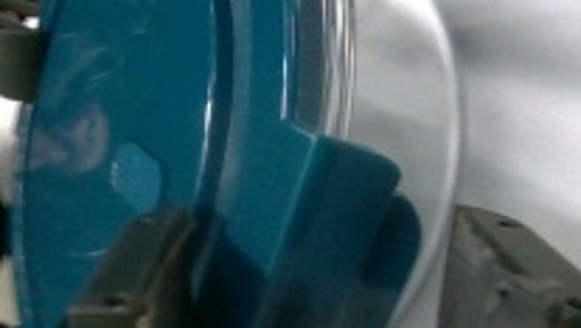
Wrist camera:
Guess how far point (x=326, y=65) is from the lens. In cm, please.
About 11 cm
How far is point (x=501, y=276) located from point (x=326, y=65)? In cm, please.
About 5 cm
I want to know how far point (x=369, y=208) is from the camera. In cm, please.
About 10 cm
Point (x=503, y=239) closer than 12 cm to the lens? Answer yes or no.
Yes
